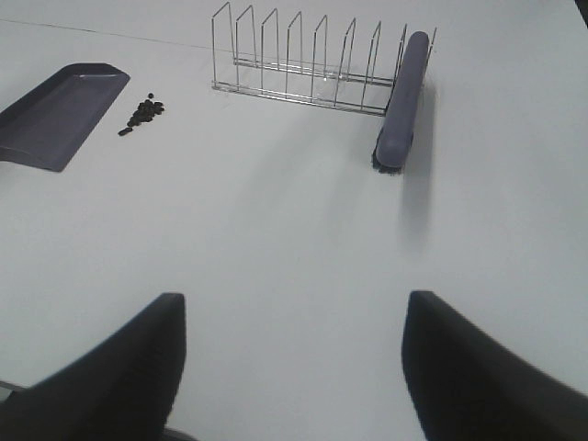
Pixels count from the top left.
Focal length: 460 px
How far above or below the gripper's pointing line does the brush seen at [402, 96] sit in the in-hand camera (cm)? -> 0.3 centimetres up.
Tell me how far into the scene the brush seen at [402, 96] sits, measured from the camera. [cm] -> Approx. 49.9 centimetres.
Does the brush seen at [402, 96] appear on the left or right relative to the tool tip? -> Right.
